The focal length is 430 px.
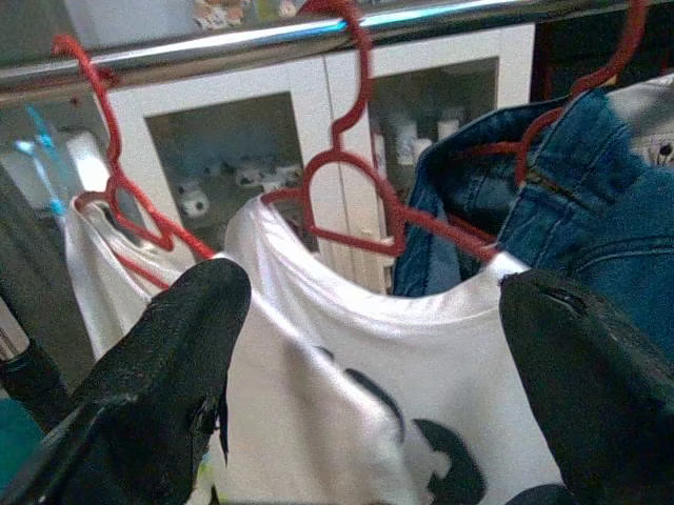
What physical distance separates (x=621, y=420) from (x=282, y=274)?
0.23 m

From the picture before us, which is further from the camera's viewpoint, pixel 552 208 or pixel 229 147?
pixel 229 147

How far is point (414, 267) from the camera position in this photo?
0.36m

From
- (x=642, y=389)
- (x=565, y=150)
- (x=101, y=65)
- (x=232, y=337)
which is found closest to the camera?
(x=642, y=389)

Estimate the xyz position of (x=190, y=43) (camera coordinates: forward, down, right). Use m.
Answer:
(0.203, -0.102, -0.072)

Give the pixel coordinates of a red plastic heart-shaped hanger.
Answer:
[354,200]

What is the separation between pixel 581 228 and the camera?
0.24m

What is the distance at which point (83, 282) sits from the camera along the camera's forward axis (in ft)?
1.03

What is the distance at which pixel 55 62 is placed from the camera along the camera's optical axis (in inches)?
7.54

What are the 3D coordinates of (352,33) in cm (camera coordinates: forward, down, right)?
(20.2, -10.6, 0.6)

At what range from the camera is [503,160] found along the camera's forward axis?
299 mm

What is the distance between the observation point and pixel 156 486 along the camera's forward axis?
6.4cm

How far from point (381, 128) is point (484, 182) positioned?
1.858ft

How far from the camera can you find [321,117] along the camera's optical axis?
2.350 feet

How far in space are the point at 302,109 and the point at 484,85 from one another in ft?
1.11

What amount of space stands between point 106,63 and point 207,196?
2.125ft

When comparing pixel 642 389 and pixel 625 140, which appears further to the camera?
pixel 625 140

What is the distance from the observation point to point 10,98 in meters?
0.21
